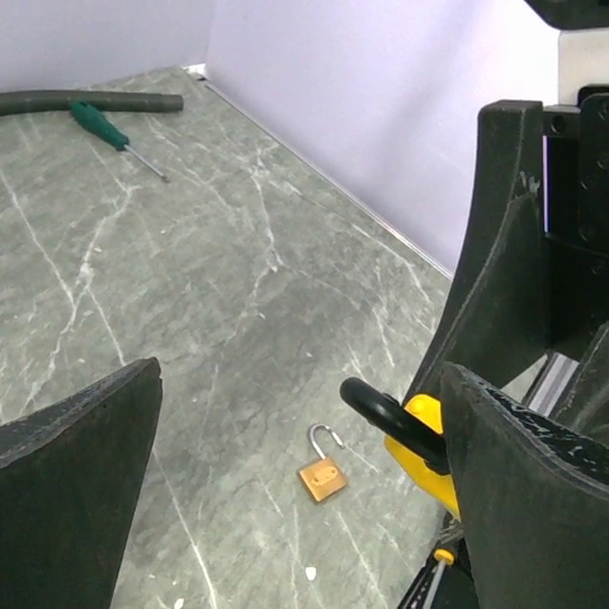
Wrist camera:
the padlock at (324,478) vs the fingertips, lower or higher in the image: lower
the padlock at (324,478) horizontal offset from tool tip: right: 0.8 centimeters
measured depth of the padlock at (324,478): 49.1 centimeters
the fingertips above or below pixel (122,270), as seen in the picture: below
